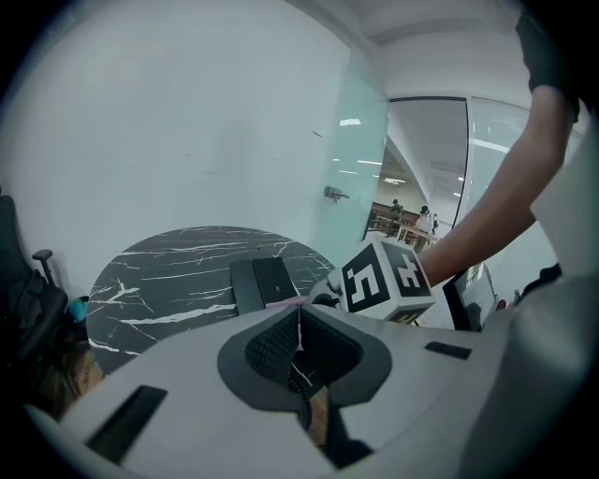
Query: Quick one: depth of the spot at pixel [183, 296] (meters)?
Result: 0.259 m
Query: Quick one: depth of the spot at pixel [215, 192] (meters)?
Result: 0.672 m
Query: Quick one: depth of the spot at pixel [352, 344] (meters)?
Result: 0.059 m
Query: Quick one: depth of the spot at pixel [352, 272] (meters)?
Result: 0.131 m
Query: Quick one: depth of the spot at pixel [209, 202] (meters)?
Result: 0.668 m
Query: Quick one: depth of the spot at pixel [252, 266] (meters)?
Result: 0.280 m
